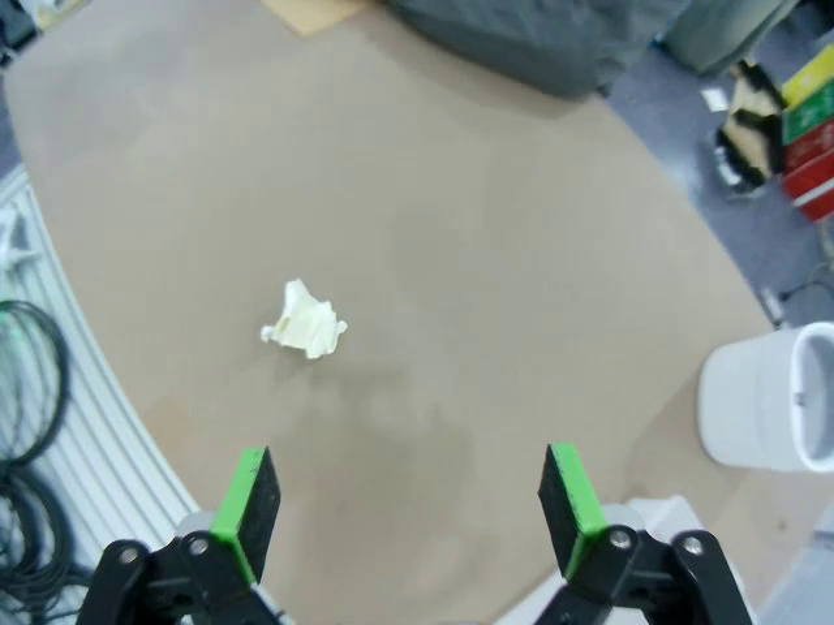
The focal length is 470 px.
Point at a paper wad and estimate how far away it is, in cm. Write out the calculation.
Location: (304, 323)
Edge pixels: (281, 310), (337, 340)
Size in the image = sqrt((337 - 281)**2 + (340 - 310)**2) = 64 px
Real size ~ 5.3 cm
Distance = focal length * real size / size in the image = 470 * 5.3 / 64 = 38.9 cm
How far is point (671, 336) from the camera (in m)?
0.435
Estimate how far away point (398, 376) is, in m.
0.398
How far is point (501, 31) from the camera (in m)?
0.398
